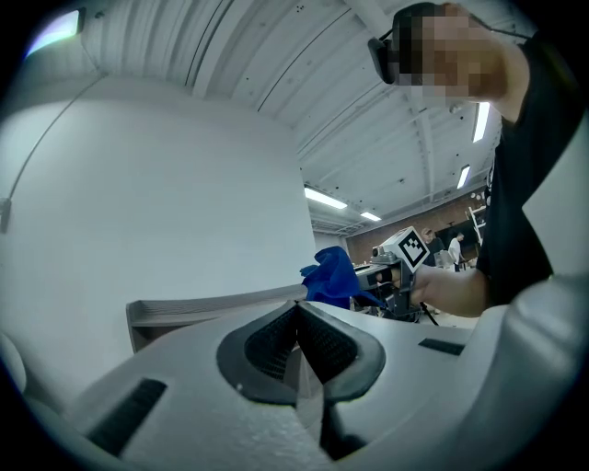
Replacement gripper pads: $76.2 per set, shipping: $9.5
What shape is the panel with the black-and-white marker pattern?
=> Square
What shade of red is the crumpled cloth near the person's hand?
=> Blue
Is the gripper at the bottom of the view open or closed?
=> Closed, or nearly so
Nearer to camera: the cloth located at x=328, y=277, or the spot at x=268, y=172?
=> the cloth located at x=328, y=277
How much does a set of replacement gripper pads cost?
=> $76.2 per set
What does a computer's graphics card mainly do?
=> It processes and produces the images shown on the screen.
